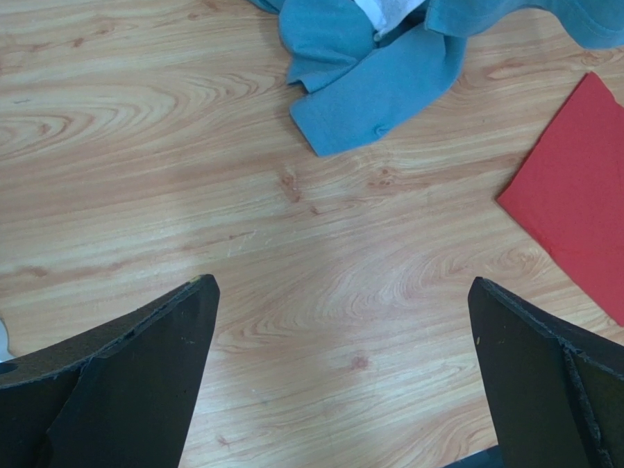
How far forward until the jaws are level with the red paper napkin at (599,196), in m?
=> 0.263
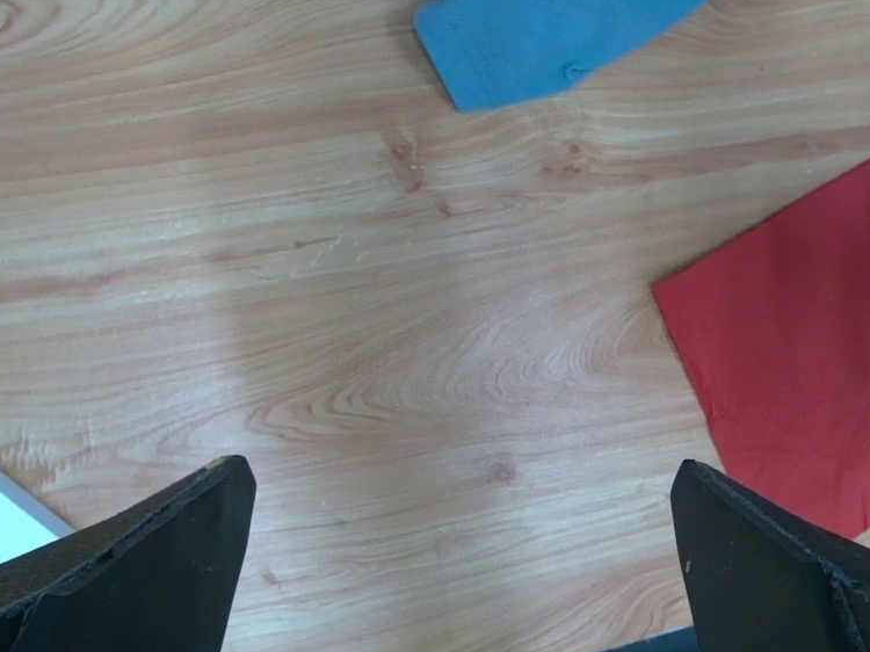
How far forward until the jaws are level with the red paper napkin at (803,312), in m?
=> 0.234
